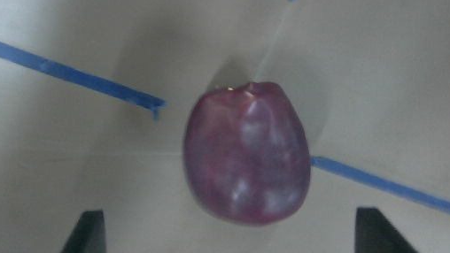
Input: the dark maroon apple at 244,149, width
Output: 81 millimeters
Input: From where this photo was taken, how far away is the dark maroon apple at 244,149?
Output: 253 millimeters
